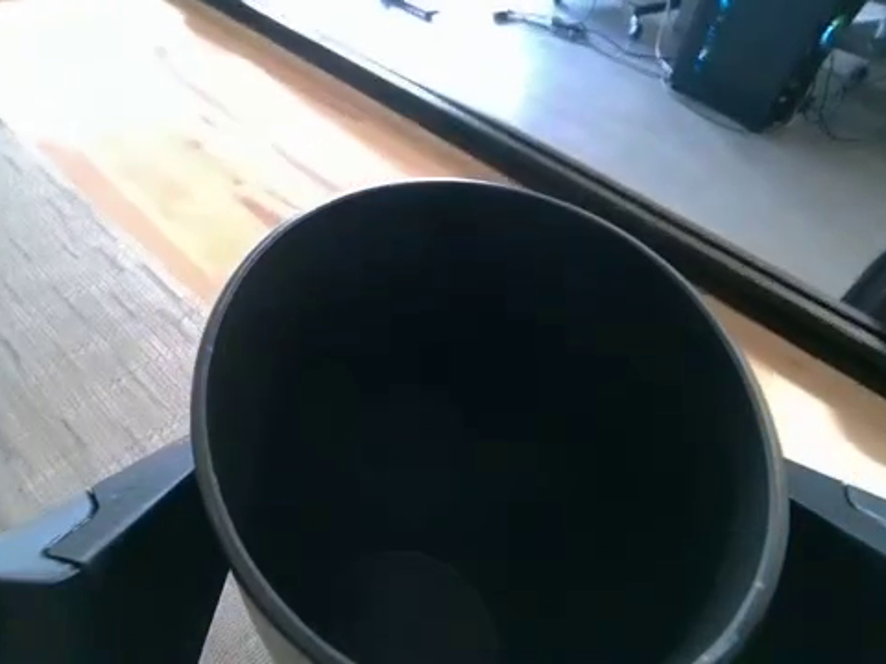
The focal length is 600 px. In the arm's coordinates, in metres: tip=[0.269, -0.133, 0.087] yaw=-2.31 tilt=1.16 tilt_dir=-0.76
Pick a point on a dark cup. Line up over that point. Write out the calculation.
Dark cup: at (490, 462)
Where the gripper would land: (432, 572)
Error right in the image: about 0.011 m
Error up in the image: about 0.010 m
Image right, in the arm's axes = (cos(yaw), sin(yaw)) = (cos(-2.31), sin(-2.31)) = (-0.674, -0.739)
Image up, in the arm's axes = (-sin(yaw), cos(yaw)) = (0.739, -0.674)
Move = error right * image right + error up * image up = 0.011 * (-0.674, -0.739) + 0.010 * (0.739, -0.674) = (0.000, -0.015) m
Goal = tip + move = (0.269, -0.133) + (0.000, -0.015) = (0.269, -0.148) m
Distance to move = sqrt(0.000^2 + (-0.015)^2) = 0.015 m
Lined up to begin with (within 0.02 m)? 0.015 < 0.02, so yes
